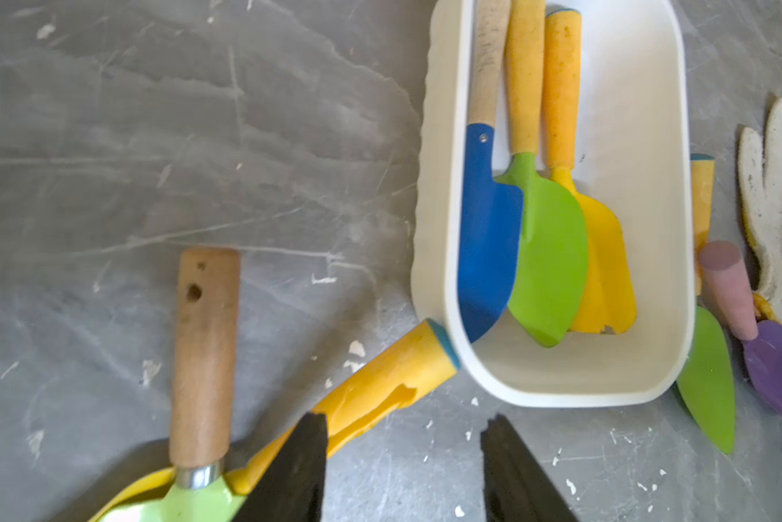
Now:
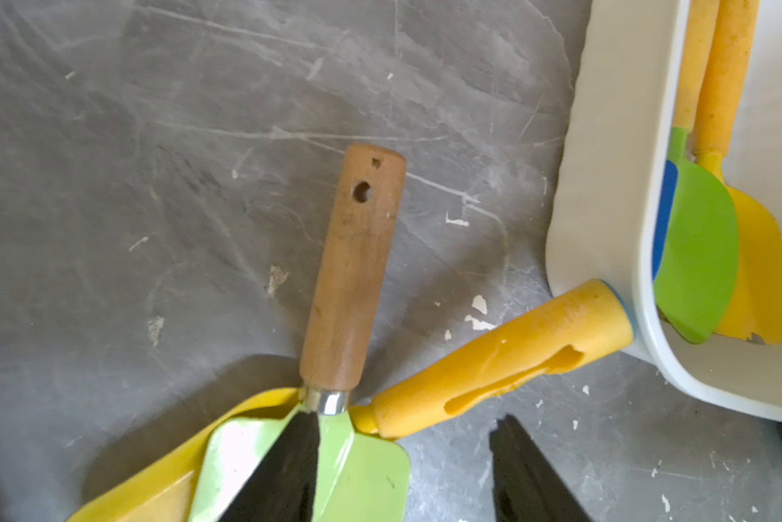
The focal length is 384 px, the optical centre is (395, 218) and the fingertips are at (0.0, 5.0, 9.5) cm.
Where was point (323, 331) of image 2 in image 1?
[179, 418]
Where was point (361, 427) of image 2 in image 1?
[238, 489]
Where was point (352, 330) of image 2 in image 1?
[204, 411]
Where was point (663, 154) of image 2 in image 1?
[455, 207]
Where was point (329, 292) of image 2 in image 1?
[178, 383]
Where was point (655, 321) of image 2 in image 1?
[468, 351]
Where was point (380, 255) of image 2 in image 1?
[222, 340]
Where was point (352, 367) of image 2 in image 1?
[213, 442]
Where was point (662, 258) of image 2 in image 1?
[515, 277]
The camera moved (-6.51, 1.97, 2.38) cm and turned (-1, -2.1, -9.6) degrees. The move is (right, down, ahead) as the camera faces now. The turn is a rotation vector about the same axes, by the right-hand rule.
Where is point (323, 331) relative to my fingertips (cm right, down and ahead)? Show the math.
Match in image 1: (179, 418)
Lens distortion: small
Without the rotation = (179, 418) rotated by (1, 2.1, 9.6) degrees = (170, 369)
Shift in x = 170 - 323 = -153 px
Pixels from centre = 170 - 395 = -225 px
Depth = (focal length · move right - pixels from centre · move ahead) / shift = (384 · (-6.51) - (-225) · 2.38) / (-153) = (-2499.84 - (-535.5)) / (-153) = -1964.34 / (-153) = 12.8 cm
Right of the camera ≈ -2.4 cm
Down from the camera ≈ 3.5 cm
From the fingertips = (right, down, depth) - fingertips = (-2.4, 3.5, 12.8) - (0.0, 5.0, 9.5) = (-2.4, -1.5, 3.3) cm
Would closing now pinch that exact spot? no
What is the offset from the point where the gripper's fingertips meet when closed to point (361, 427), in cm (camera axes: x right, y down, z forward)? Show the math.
Match in image 1: (238, 489)
Lens distortion: small
Without the rotation = (238, 489) rotated by (1, 2.1, 9.6) degrees = (215, 447)
Shift in x = 215 - 361 = -146 px
Pixels from centre = 215 - 395 = -180 px
Depth = (focal length · move right - pixels from centre · move ahead) / shift = (384 · (-6.51) - (-180) · 2.38) / (-146) = (-2499.84 - (-428.4)) / (-146) = -2071.44 / (-146) = 14.2 cm
Right of the camera ≈ -1.3 cm
Down from the camera ≈ 7.2 cm
From the fingertips = (right, down, depth) - fingertips = (-1.3, 7.2, 14.2) - (0.0, 5.0, 9.5) = (-1.3, 2.2, 4.7) cm
Would closing now pinch that exact spot? no
